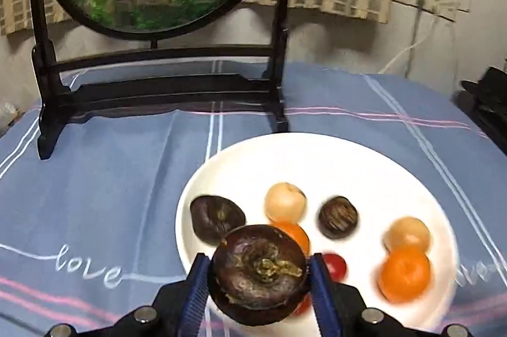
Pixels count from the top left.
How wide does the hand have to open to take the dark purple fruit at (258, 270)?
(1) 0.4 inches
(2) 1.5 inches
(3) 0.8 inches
2
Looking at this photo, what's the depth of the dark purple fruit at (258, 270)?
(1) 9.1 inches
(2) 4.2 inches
2
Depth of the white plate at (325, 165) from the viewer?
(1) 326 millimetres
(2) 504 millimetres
1
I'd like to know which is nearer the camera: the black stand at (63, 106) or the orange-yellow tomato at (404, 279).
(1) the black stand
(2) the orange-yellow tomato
2
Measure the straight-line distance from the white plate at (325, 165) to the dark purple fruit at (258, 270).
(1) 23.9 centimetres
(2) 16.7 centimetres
1
